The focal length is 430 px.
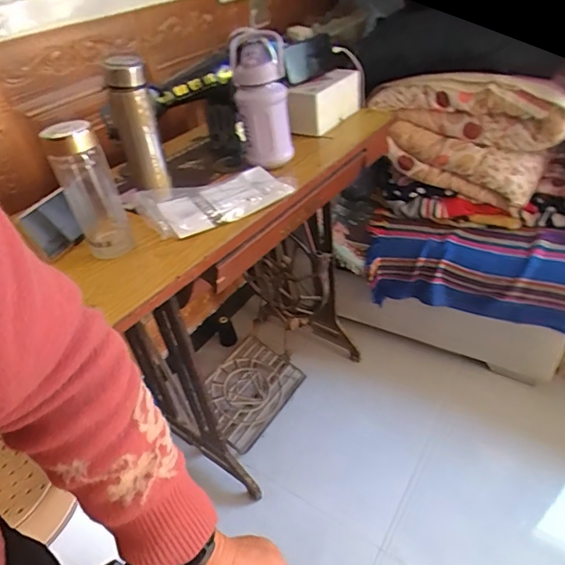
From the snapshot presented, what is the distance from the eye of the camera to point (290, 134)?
91.5 centimetres

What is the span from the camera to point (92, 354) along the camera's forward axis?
0.326m

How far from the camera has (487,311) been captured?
1.180 m

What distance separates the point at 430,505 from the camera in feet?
3.509

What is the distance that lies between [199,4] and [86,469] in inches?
48.56

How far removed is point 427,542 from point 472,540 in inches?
4.13

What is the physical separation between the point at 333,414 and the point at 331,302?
1.130 feet

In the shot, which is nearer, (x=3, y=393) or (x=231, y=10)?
(x=3, y=393)

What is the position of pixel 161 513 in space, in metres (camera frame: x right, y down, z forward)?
(-0.098, 0.187, 0.350)

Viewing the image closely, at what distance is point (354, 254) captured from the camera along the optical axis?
1320mm

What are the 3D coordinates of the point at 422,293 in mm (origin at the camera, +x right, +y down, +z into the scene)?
(411, 33, 1269)

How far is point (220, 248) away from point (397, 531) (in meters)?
0.818

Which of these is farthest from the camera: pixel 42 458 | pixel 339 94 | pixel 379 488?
pixel 379 488

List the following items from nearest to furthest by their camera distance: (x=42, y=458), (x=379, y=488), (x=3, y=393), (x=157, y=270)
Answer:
(x=3, y=393)
(x=42, y=458)
(x=157, y=270)
(x=379, y=488)

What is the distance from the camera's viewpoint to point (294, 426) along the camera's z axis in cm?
128.8

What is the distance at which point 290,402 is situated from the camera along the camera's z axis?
1.344 m

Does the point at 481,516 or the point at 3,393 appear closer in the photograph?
the point at 3,393

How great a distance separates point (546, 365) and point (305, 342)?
734 millimetres

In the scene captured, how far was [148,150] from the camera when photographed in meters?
0.747

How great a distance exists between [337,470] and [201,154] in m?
0.893

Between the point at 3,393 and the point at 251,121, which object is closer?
the point at 3,393

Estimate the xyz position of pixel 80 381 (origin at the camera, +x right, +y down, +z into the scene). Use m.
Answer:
(-0.148, 0.072, 0.316)

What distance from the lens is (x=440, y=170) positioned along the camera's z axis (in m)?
1.234
